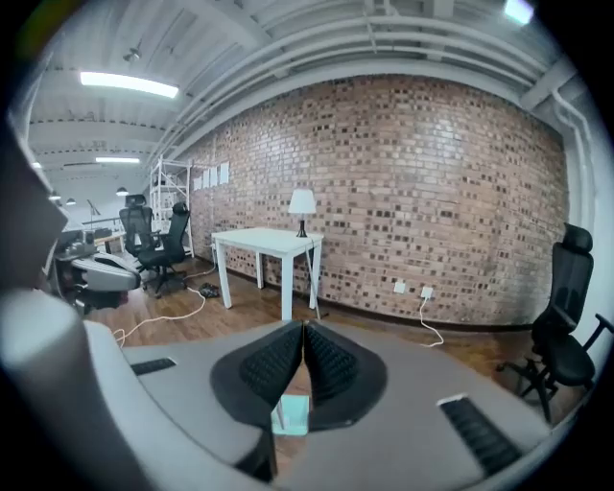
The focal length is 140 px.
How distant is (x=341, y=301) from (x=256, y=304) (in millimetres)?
857

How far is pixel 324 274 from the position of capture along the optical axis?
136.7 cm

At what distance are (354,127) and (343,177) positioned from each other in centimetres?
46.9

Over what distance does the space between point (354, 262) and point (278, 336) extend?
1.24 m

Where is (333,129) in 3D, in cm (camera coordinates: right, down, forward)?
(23.4, -101.5, 107.1)

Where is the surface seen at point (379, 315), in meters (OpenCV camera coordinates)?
(0.678, 0.674, 1.186)

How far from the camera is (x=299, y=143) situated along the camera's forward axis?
1.22 metres

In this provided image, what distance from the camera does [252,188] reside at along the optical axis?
5.070ft

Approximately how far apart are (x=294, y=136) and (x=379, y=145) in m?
0.81

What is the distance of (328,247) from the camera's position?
130.8 centimetres

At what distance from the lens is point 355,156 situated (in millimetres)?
1057

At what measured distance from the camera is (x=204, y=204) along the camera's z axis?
6.661 feet

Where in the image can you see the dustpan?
[292,415]

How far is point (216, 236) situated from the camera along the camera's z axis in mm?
1085

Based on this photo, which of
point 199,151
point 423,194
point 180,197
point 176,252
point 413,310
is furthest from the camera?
point 180,197

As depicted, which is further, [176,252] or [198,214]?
[198,214]

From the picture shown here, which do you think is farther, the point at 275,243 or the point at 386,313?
the point at 386,313

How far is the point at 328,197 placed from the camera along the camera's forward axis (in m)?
1.22
